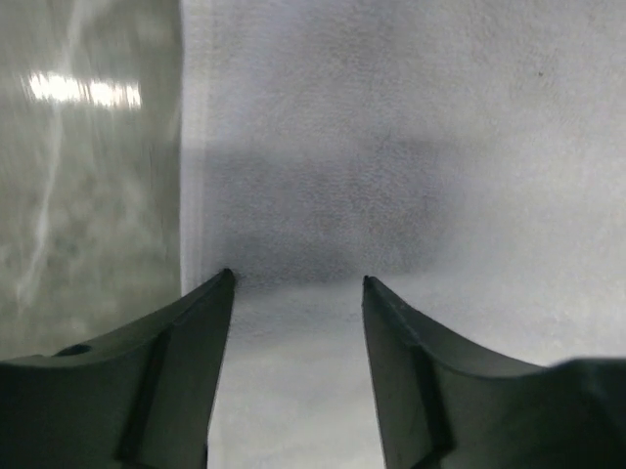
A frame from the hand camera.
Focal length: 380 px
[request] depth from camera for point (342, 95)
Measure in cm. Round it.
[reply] 12 centimetres
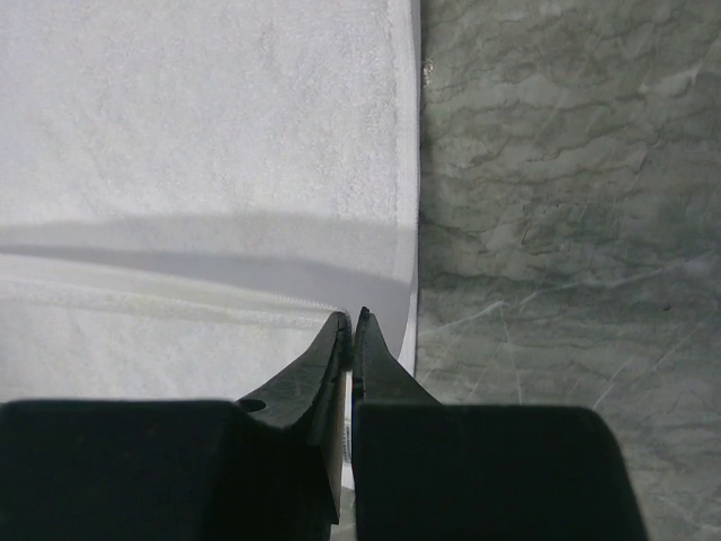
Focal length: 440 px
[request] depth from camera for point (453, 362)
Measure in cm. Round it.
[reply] 21 centimetres
